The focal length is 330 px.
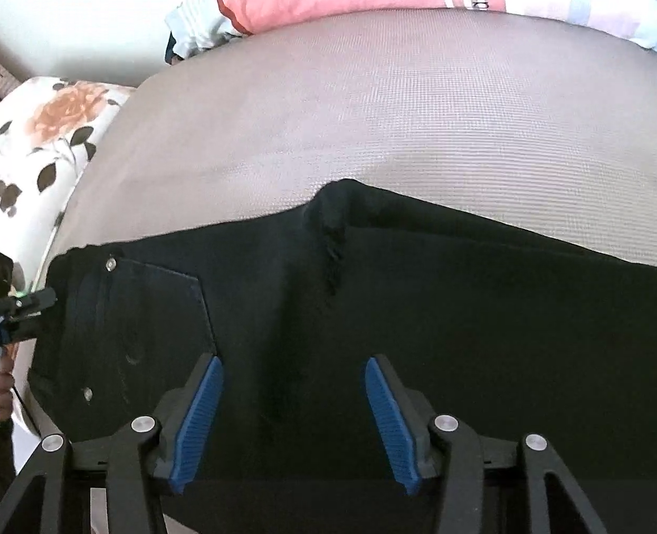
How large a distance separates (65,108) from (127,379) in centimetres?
56.0

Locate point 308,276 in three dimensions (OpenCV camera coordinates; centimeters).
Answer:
(-1.2, 0.5, 19.3)

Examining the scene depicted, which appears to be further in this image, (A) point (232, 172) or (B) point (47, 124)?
(B) point (47, 124)

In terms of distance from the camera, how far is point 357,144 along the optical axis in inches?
9.39

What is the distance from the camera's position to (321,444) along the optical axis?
0.512 feet

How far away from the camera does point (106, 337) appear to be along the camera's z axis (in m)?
0.21

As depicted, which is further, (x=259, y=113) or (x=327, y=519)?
(x=259, y=113)

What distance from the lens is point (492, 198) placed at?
0.621ft

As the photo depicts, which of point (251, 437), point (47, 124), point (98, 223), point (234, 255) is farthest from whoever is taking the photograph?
point (47, 124)

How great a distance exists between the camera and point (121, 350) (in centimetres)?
20.3

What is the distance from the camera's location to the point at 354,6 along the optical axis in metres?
0.32

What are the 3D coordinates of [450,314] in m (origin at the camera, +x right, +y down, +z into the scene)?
(0.066, 0.025, 0.164)

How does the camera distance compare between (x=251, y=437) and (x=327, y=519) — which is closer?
(x=327, y=519)

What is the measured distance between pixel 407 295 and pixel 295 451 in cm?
10.6

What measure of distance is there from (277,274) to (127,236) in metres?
0.20

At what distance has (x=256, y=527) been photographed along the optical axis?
14.3cm

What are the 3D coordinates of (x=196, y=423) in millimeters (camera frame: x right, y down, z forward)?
(-36, 44, 79)

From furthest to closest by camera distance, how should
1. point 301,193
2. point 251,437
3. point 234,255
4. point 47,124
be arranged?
point 47,124 → point 301,193 → point 234,255 → point 251,437

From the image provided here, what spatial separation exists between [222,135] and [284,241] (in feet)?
0.57

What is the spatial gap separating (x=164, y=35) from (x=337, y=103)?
0.48 metres

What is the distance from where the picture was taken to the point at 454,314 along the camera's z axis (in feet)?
0.54

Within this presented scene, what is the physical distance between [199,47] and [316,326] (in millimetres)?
499

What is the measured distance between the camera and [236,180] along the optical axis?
0.868ft
